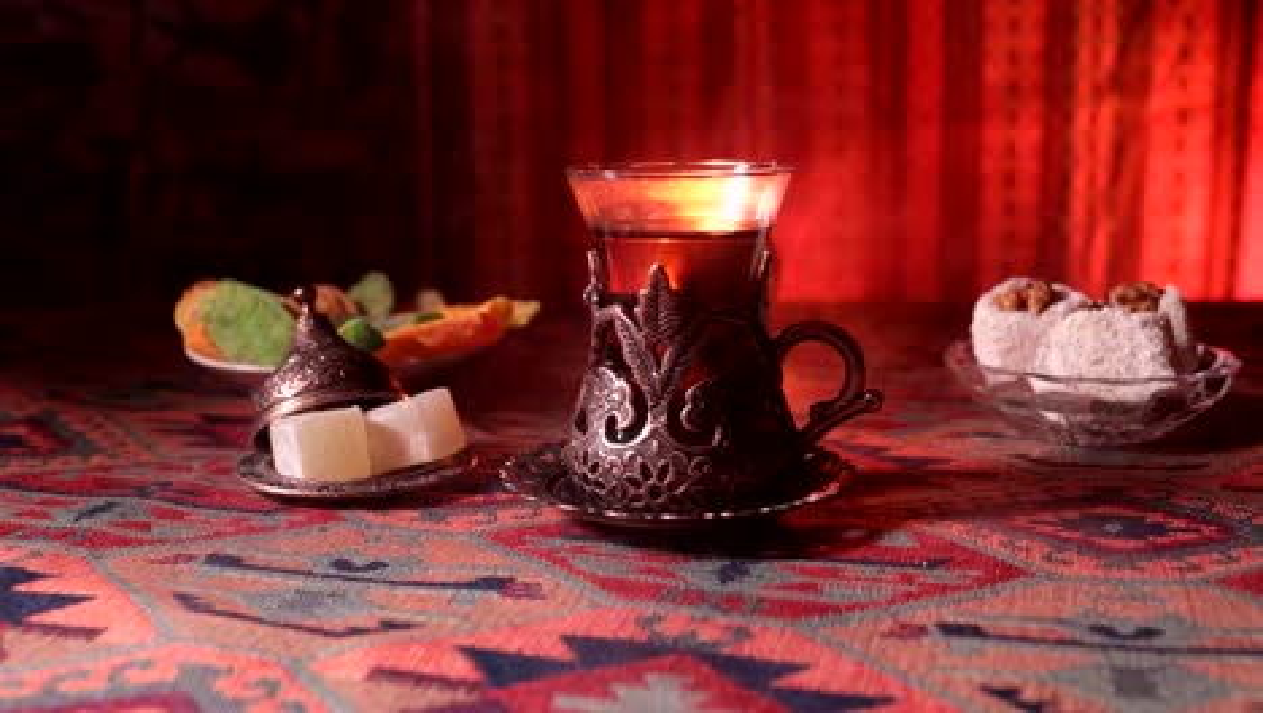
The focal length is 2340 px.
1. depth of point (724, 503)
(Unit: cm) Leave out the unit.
71.5
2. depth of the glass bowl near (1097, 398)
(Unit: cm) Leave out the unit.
83.4
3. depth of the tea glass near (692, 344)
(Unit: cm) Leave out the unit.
71.5
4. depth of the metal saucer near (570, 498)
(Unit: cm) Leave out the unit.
73.3
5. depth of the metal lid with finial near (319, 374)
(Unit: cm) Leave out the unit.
79.5
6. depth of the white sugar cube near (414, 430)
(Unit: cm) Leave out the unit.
78.9
